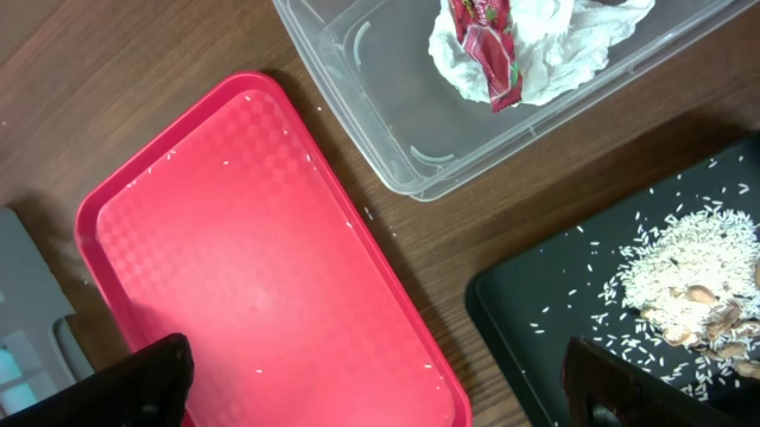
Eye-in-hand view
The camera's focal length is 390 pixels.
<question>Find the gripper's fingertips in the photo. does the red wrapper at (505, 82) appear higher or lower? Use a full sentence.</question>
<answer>The red wrapper at (505, 82) is higher in the photo.</answer>
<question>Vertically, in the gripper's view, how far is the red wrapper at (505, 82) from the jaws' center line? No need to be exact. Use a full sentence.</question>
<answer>On the wrist cam picture, the red wrapper at (505, 82) is away from where the fingers aim, vertically, by 40 mm up.</answer>
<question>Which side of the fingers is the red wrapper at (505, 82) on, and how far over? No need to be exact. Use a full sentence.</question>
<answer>The left/right gap between the gripper fingers and the red wrapper at (505, 82) measures 95 mm to the right.</answer>
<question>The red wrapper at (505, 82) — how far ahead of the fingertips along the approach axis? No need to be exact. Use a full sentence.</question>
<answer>Looking down the gripper's axis, the fingertips are behind the red wrapper at (505, 82) by 232 mm.</answer>
